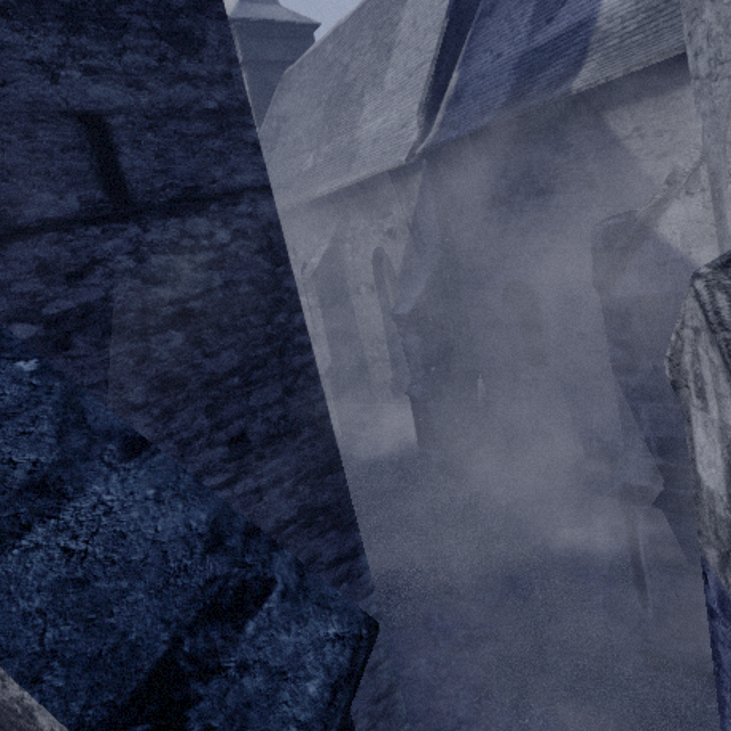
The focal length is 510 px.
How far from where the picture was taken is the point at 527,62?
29.3ft

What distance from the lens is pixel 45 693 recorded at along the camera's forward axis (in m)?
1.11

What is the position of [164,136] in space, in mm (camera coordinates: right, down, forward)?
(-1736, -1998, 4277)

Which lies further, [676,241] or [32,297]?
[676,241]

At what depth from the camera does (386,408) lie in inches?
614

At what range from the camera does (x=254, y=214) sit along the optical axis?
4.79 meters

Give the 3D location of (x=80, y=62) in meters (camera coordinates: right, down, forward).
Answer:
(-2.26, -2.41, 3.87)

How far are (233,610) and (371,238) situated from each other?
494 inches

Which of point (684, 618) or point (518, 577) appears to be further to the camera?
point (518, 577)

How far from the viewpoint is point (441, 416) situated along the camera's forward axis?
465 inches

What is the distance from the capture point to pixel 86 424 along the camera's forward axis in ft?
5.42

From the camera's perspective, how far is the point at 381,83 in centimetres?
1307

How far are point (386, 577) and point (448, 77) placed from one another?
10338 mm

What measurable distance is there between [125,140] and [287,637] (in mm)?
4139

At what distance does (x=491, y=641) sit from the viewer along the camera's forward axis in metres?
7.51

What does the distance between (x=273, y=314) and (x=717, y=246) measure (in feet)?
13.7

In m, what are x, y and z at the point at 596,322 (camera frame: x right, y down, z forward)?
(4.22, -0.82, 9.23)

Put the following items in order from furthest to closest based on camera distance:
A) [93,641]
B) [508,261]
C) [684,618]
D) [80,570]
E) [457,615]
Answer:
1. [508,261]
2. [457,615]
3. [684,618]
4. [80,570]
5. [93,641]

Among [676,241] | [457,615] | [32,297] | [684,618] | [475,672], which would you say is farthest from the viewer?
[457,615]

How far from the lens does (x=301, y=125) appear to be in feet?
56.9

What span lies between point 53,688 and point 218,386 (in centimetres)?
379

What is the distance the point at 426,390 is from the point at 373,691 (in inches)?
247

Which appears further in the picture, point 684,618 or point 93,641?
point 684,618
